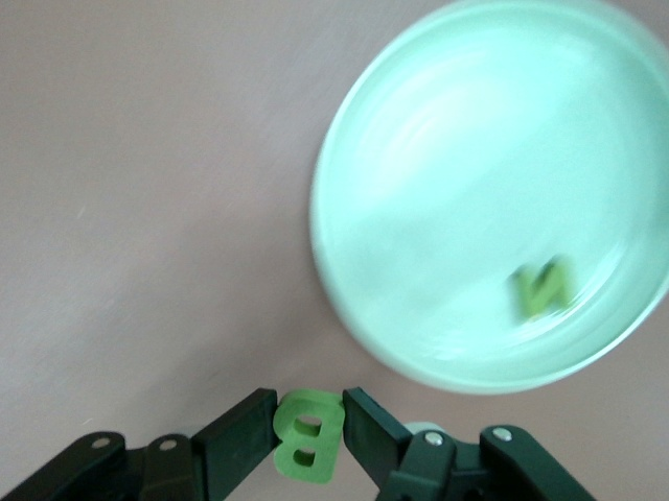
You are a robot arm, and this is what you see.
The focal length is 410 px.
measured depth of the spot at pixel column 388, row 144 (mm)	215
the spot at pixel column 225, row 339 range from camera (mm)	232
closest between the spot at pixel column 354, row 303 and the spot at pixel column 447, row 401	spot at pixel column 354, row 303
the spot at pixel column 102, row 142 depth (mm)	209
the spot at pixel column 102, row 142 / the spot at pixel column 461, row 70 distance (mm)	191
